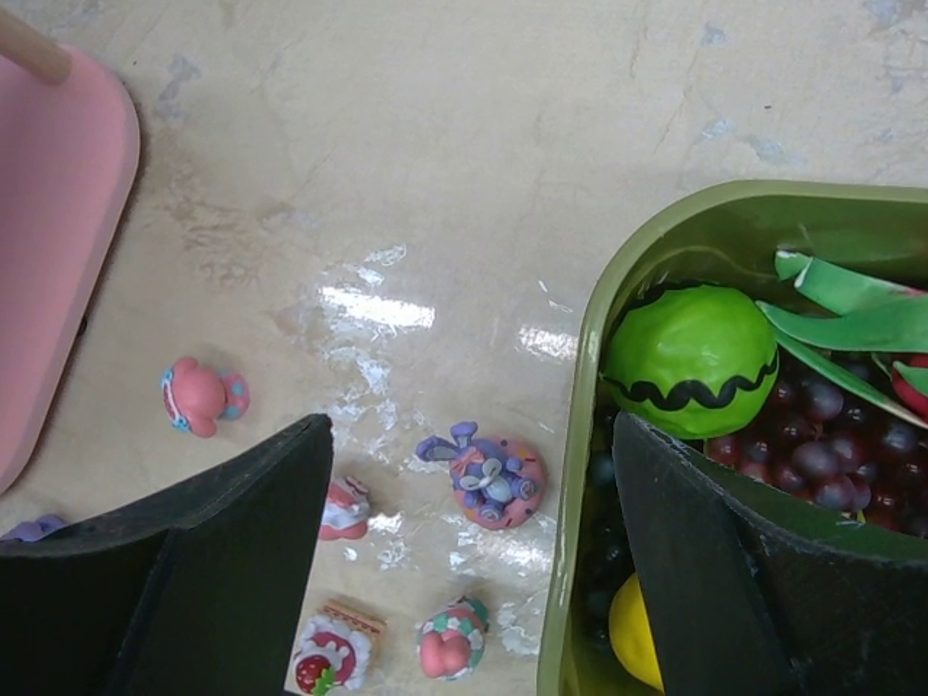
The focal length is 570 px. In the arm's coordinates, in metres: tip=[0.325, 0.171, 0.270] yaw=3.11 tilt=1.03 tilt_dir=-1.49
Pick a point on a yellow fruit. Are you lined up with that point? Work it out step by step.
Yellow fruit: pixel (630, 630)
Where the gripper would land, going straight down: (539, 434)
Offset right in the picture ≈ 0.050 m
Offset up in the picture ≈ -0.094 m
Picture right, in the arm's axes = (cos(yaw), sin(yaw)) = (cos(3.11), sin(3.11)) = (-1.000, 0.032)
Picture up, in the arm's axes = (-sin(yaw), cos(yaw)) = (-0.032, -1.000)
Move = offset right × picture right + offset up × picture up = 0.050 × (-1.000, 0.032) + (-0.094) × (-0.032, -1.000) = (-0.047, 0.096) m
Target = tip + move = (0.325, 0.171) + (-0.047, 0.096) = (0.278, 0.267) m
Length of the move = √((-0.047)² + 0.096²) = 0.107 m
Lined up (within 0.02 m)? 0.107 ≥ 0.02, so no
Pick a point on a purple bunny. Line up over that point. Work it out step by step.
Purple bunny: pixel (485, 471)
Where the gripper would land, going straight down: (539, 434)
Offset right in the picture ≈ -0.031 m
Offset up in the picture ≈ -0.024 m
Picture right, in the arm's axes = (cos(yaw), sin(yaw)) = (cos(3.11), sin(3.11)) = (-1.000, 0.032)
Picture up, in the arm's axes = (-sin(yaw), cos(yaw)) = (-0.032, -1.000)
Move = offset right × picture right + offset up × picture up = -0.031 × (-1.000, 0.032) + (-0.024) × (-0.032, -1.000) = (0.032, 0.023) m
Target = tip + move = (0.325, 0.171) + (0.032, 0.023) = (0.357, 0.194) m
Length of the move = √(0.032² + 0.023²) = 0.039 m
Lined up before the move (within 0.02 m)? 0.039 ≥ 0.02, so no
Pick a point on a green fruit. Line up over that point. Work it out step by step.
Green fruit: pixel (690, 366)
Where the gripper would land, going straight down: (539, 434)
Offset right in the picture ≈ 0.078 m
Offset up in the picture ≈ 0.029 m
Picture right, in the arm's axes = (cos(yaw), sin(yaw)) = (cos(3.11), sin(3.11)) = (-1.000, 0.032)
Picture up, in the arm's axes = (-sin(yaw), cos(yaw)) = (-0.032, -1.000)
Move = offset right × picture right + offset up × picture up = 0.078 × (-1.000, 0.032) + 0.029 × (-0.032, -1.000) = (-0.079, -0.027) m
Target = tip + move = (0.325, 0.171) + (-0.079, -0.027) = (0.246, 0.144) m
Length of the move = √((-0.079)² + (-0.027)²) = 0.083 m
Lined up before the move (within 0.02 m)? 0.083 ≥ 0.02, so no
